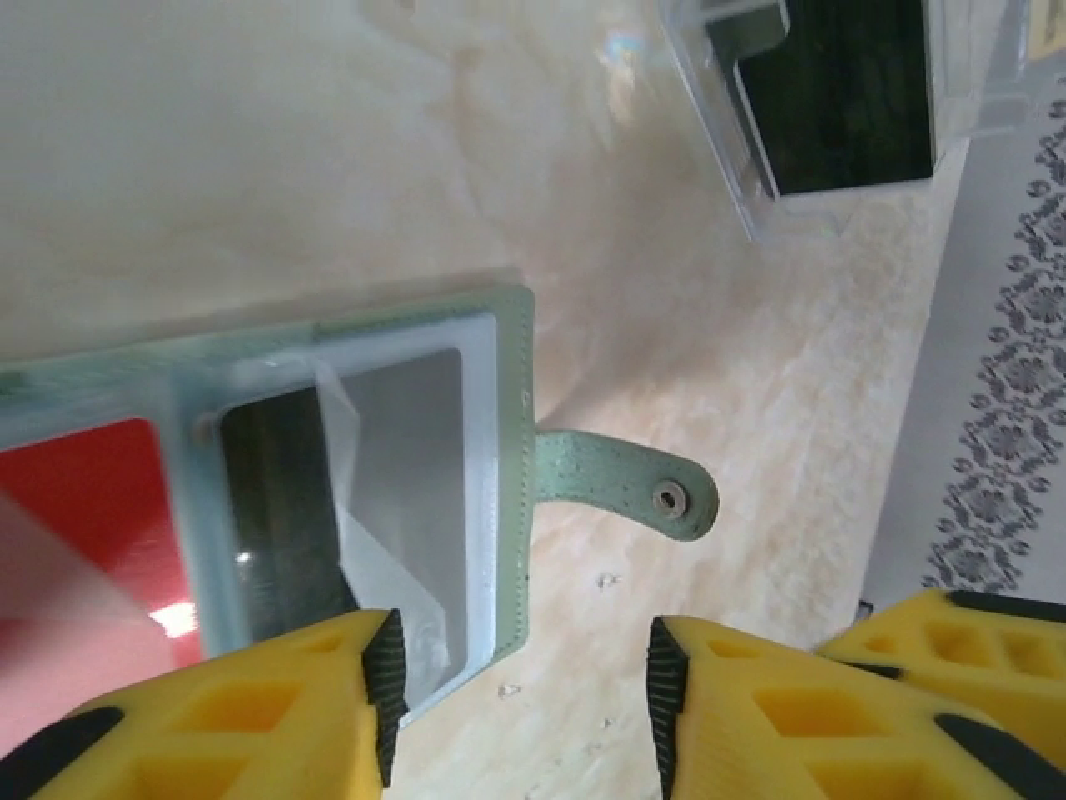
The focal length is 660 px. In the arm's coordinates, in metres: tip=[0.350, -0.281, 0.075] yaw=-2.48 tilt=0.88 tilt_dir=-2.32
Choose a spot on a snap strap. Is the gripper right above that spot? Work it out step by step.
Snap strap: pixel (642, 485)
Where the gripper would land: (323, 530)
Error right in the picture ≈ 0.077 m
Error up in the picture ≈ -0.012 m (measured in the arm's xy plane; from this camera angle, the point appears above the landing spot)
Picture right, in the arm's axes = (cos(yaw), sin(yaw)) = (cos(-2.48), sin(-2.48)) = (-0.789, -0.614)
Picture up, in the arm's axes = (-sin(yaw), cos(yaw)) = (0.614, -0.789)
Move = error right × picture right + error up × picture up = 0.077 × (-0.789, -0.614) + (-0.012) × (0.614, -0.789) = (-0.068, -0.038) m
Target = tip + move = (0.350, -0.281) + (-0.068, -0.038) = (0.282, -0.319) m
Length of the move = √((-0.068)² + (-0.038)²) = 0.078 m
Lined up (within 0.02 m)? 0.078 ≥ 0.02, so no
